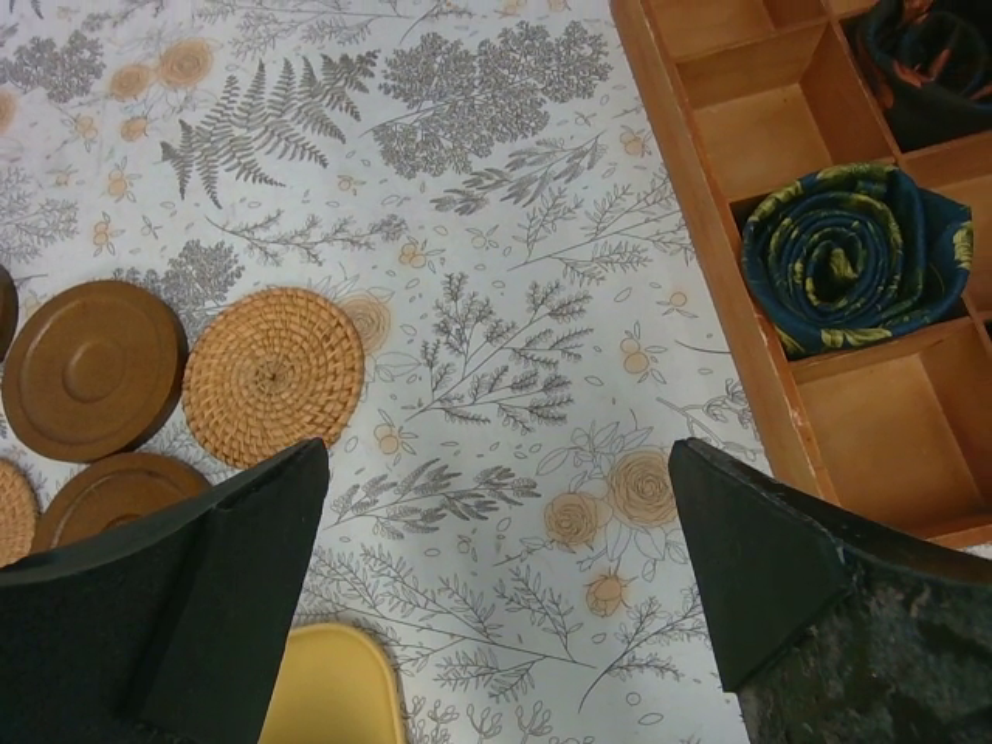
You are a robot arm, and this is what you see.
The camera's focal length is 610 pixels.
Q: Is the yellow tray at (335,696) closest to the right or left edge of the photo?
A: left
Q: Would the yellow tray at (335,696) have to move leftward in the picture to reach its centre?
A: no
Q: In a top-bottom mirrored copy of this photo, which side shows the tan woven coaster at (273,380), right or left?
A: left
